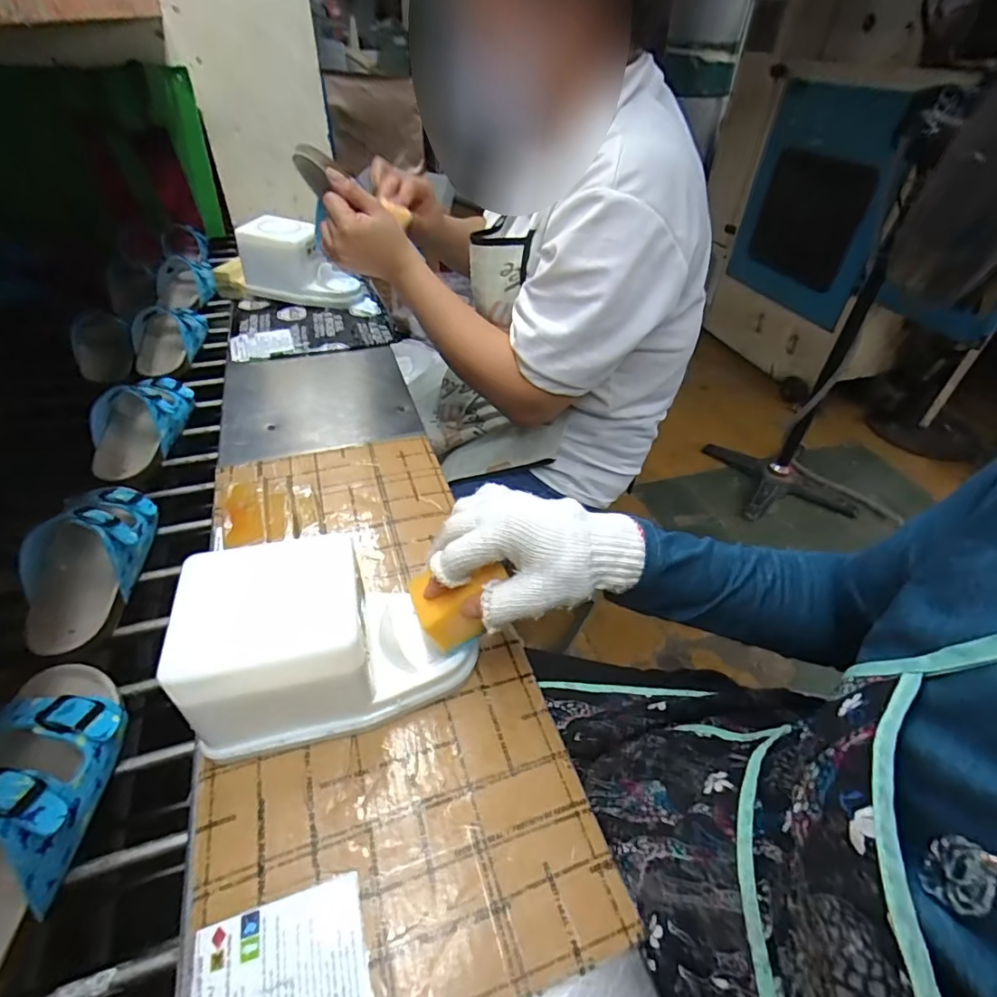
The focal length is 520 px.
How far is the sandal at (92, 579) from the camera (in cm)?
48.5
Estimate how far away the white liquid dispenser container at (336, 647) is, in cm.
36.1
